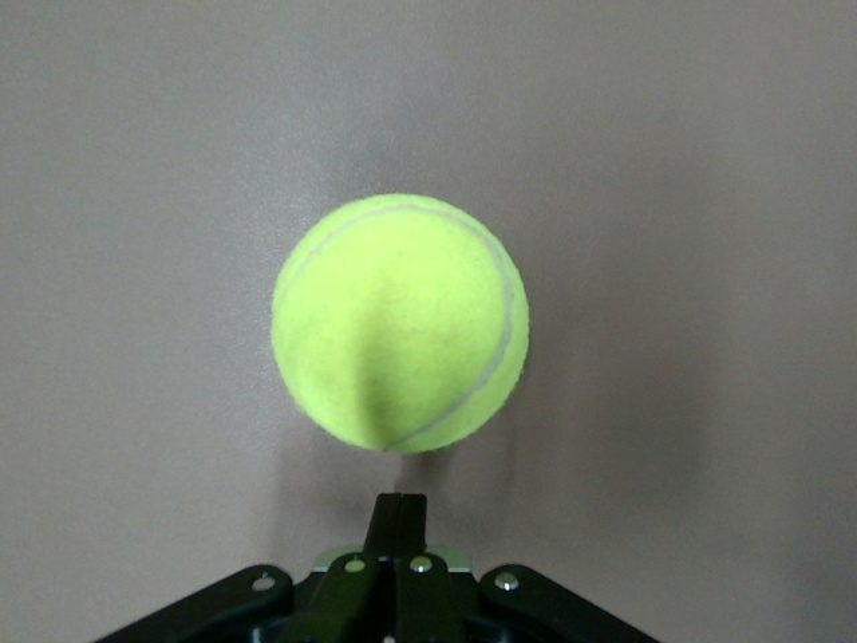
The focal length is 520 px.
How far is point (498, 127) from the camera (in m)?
0.16
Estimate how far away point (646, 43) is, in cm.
15.8
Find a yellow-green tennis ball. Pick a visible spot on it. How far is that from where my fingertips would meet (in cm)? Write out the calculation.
Where the fingertips would meet: pixel (400, 523), depth ≈ 16.4 cm
Yellow-green tennis ball: pixel (399, 324), depth ≈ 11.0 cm
Ahead = object depth - fingertip depth = 11.0 - 16.4 = -5.4 cm
Right of the fingertips ≈ 0.3 cm
Down from the fingertips ≈ -6.3 cm
Distance = sqrt(ahead^2 + right^2 + down^2) = sqrt((-5.4)^2 + 0.3^2 + (-6.3)^2) = 8.3 cm
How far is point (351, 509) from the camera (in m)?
0.17
